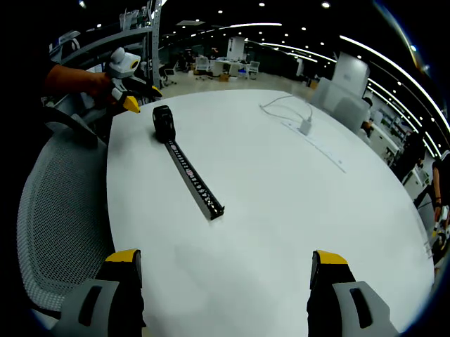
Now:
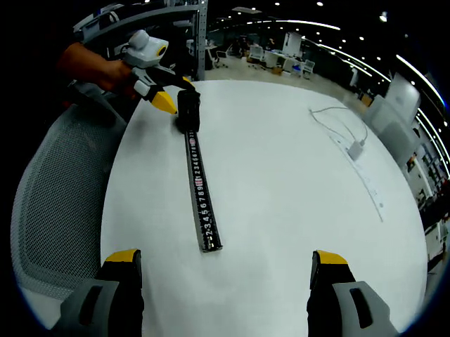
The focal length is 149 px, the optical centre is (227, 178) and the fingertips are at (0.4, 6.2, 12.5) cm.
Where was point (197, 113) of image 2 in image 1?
[172, 124]
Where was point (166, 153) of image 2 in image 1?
[153, 160]
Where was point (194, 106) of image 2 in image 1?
[168, 118]
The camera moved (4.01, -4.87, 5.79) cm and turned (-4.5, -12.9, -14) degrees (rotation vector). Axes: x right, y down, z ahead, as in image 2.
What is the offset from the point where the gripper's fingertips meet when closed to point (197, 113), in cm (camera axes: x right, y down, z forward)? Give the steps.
Match in image 1: (172, 124)
Lens distortion: too large to triangulate
Depth ~ 28.6 cm
Right of the camera ~ -6.1 cm
Down from the camera ~ -13.7 cm
From the fingertips = (right, down, depth) - fingertips = (-6.1, -13.7, 28.6) - (0.4, 6.2, 12.5) = (-6.5, -19.9, 16.1) cm
Would the fingertips close on that exact spot? no
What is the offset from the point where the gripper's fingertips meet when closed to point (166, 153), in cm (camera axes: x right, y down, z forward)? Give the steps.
Match in image 1: (153, 160)
Lens distortion: too large to triangulate
Depth ~ 26.0 cm
Right of the camera ~ -11.4 cm
Down from the camera ~ -4.7 cm
From the fingertips = (right, down, depth) - fingertips = (-11.4, -4.7, 26.0) - (0.4, 6.2, 12.5) = (-11.8, -10.9, 13.5) cm
Would the fingertips close on that exact spot? no
